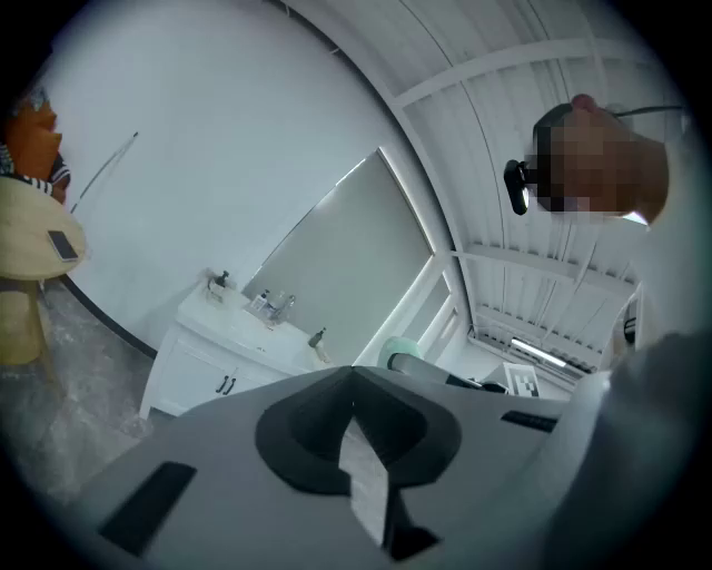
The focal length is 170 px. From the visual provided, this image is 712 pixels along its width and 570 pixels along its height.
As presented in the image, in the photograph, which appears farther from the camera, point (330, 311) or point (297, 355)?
point (330, 311)

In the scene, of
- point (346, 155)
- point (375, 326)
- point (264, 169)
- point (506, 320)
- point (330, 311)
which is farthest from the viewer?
point (506, 320)

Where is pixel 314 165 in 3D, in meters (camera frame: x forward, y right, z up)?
(1.006, -0.282, 0.833)

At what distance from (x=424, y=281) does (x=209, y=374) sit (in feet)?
7.346

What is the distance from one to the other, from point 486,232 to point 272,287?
7.917ft

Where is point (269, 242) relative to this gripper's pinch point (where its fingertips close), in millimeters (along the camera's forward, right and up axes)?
(883, -554, 330)

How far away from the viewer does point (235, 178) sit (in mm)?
775

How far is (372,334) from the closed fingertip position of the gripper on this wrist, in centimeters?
195.0

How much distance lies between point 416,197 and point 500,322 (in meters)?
2.903

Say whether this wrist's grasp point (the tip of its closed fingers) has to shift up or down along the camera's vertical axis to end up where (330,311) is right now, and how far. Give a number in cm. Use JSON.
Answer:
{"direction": "down", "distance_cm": 19.0}

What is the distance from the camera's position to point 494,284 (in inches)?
90.41

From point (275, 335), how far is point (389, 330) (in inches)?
53.46

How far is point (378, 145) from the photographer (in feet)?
3.982

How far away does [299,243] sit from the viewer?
4.087 feet

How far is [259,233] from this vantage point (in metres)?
0.946

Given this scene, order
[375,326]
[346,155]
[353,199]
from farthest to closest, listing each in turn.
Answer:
[375,326]
[353,199]
[346,155]

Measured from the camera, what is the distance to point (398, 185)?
1613 millimetres

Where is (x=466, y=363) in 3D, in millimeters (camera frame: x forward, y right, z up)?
(3578, 2828, -1987)

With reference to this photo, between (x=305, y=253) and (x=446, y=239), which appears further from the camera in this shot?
(x=446, y=239)

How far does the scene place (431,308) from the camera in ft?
8.304

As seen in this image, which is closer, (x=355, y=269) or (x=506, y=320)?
(x=355, y=269)

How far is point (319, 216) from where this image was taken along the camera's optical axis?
50.22 inches

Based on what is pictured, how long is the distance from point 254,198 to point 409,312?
1932 mm

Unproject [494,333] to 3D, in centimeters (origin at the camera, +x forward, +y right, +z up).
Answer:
(337.2, 344.4, -119.4)

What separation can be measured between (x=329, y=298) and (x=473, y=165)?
1.884 meters

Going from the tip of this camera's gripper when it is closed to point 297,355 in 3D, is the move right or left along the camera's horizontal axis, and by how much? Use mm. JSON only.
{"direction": "left", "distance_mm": 386}

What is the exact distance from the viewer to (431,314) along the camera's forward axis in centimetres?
257.3
